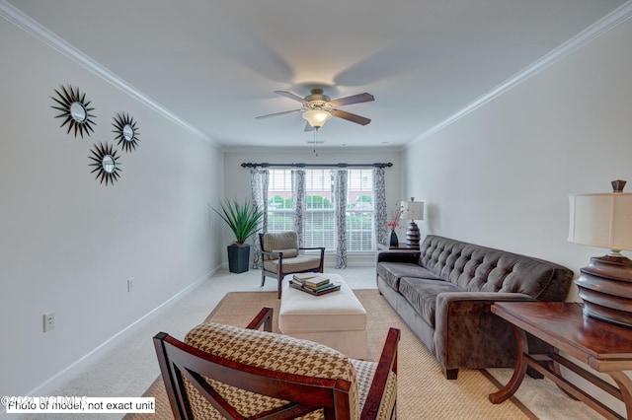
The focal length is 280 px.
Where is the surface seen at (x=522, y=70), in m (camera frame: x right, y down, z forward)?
(1.78, -1.20, 2.44)

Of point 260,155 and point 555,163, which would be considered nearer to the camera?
point 555,163

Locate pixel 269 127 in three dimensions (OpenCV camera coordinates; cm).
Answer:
(-69, -122, 420)

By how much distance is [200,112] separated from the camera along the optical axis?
140 inches

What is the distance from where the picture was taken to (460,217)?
11.8 ft

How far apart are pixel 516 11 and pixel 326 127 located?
8.98 ft

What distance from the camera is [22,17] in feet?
5.72

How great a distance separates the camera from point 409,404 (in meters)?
1.84

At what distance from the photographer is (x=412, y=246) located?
4398mm

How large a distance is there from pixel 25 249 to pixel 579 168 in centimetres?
377

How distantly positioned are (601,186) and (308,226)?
4581 millimetres

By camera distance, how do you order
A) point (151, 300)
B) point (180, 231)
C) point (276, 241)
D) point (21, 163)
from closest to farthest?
point (21, 163)
point (151, 300)
point (180, 231)
point (276, 241)

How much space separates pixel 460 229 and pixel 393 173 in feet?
8.44

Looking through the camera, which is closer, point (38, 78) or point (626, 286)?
point (626, 286)

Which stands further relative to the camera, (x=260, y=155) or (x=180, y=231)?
(x=260, y=155)

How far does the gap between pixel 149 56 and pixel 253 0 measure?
1125 mm

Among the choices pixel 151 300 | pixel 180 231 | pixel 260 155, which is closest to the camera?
pixel 151 300

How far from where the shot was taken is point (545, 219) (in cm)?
229

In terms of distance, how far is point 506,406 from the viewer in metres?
1.82

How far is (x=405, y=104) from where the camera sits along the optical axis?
10.8 ft

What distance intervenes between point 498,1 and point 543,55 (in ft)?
3.08

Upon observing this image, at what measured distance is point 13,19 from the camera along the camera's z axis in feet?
5.66

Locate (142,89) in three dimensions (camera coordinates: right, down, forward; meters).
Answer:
(-1.74, -1.21, 2.85)
